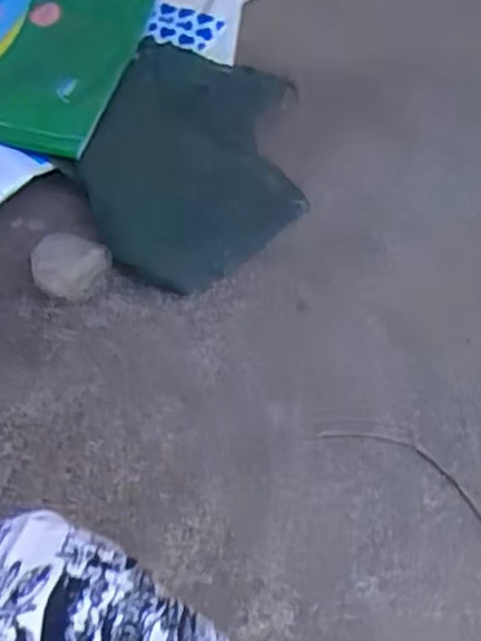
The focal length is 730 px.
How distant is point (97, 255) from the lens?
97.7cm

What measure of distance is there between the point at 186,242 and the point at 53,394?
0.895ft

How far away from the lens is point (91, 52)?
1273mm

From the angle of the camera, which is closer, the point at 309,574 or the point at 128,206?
the point at 309,574

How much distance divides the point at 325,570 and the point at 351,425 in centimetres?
17.1

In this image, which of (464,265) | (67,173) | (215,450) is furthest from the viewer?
(67,173)

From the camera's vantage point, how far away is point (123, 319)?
0.97 m

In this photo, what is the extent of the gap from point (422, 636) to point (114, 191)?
2.306ft

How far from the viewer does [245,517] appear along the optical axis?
794 mm

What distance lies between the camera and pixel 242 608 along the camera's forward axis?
73.5cm

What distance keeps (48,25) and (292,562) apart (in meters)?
0.99

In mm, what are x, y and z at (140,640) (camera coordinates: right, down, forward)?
(-48, 152, 338)

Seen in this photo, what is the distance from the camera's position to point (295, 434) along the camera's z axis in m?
0.84

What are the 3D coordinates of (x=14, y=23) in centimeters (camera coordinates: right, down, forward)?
(-37.9, -49.6, 127.8)

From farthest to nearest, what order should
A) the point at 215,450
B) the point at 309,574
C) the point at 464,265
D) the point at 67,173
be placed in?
the point at 67,173 → the point at 464,265 → the point at 215,450 → the point at 309,574

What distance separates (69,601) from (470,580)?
0.54 metres

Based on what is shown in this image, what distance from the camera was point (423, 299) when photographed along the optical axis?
37.47 inches

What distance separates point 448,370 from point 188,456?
33.3 centimetres

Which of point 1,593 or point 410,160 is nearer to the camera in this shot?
point 1,593

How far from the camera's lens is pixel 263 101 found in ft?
3.80

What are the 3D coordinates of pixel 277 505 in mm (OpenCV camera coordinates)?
(41, 207, 798)

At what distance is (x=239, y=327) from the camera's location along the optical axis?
0.94m
